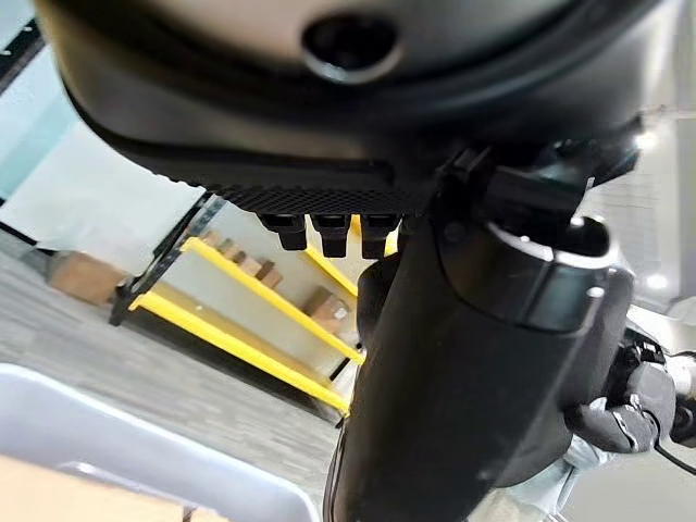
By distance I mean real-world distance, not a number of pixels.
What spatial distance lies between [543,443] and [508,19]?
0.680 feet

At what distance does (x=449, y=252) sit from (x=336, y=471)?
0.088 m

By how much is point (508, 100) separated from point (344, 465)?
0.325 feet

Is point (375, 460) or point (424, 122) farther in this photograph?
point (375, 460)

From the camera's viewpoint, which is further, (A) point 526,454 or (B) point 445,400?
(A) point 526,454

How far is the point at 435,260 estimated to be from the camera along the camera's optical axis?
0.219 ft

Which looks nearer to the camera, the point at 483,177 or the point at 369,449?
the point at 483,177

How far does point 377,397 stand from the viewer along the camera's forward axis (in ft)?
0.273

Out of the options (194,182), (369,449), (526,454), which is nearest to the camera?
(194,182)

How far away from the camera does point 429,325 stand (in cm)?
7.0

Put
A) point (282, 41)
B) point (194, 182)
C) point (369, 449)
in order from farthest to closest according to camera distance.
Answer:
1. point (369, 449)
2. point (194, 182)
3. point (282, 41)

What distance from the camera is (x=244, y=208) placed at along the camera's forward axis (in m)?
0.083

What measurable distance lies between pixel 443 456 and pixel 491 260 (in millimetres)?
49

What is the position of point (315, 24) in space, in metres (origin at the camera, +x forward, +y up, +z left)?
(0.041, 0.032, 0.006)

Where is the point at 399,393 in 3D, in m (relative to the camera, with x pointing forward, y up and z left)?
(0.078, -0.027, -0.009)

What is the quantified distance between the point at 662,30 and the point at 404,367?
0.069 meters

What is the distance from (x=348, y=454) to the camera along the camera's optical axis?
95 millimetres

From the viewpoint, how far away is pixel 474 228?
0.061 meters

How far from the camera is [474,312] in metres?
0.064

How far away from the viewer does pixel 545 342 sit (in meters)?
0.065

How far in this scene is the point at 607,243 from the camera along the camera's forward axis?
0.062 meters

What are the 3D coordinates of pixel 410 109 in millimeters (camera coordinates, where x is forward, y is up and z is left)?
(48, 25, -7)
